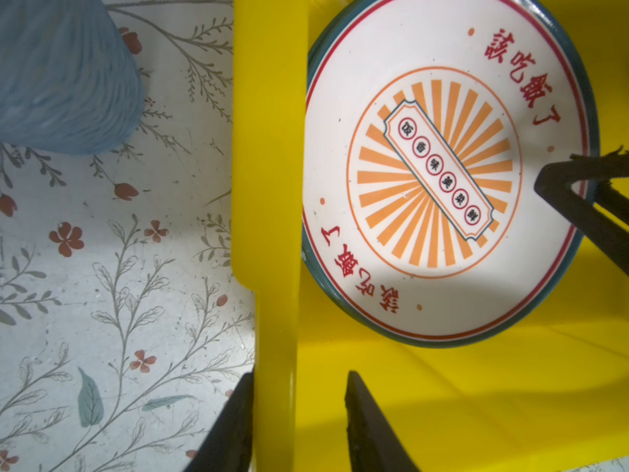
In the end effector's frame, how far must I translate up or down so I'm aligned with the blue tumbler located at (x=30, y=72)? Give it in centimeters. In the gripper's frame, the vertical correction needed to align with the blue tumbler located at (x=30, y=72) is 9.2 cm up.
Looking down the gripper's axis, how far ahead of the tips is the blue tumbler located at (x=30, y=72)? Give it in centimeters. 2.1 cm more.
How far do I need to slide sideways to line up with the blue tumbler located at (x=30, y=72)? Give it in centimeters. For the blue tumbler located at (x=30, y=72): 7.1 cm to the left.
